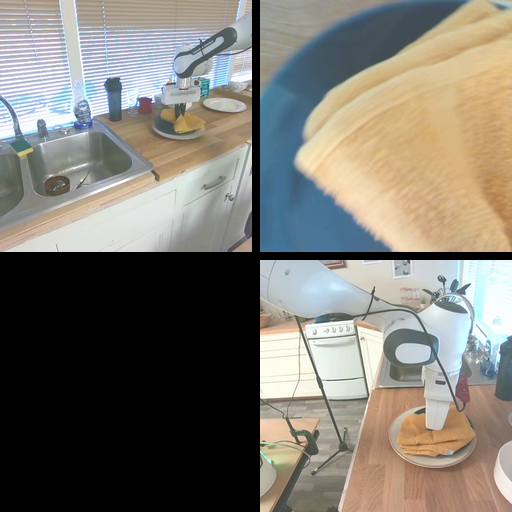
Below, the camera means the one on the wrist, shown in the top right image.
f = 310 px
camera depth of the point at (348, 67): 176 millimetres
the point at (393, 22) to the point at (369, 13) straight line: 13 millimetres
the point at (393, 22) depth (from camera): 173 millimetres
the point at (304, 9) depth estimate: 182 millimetres
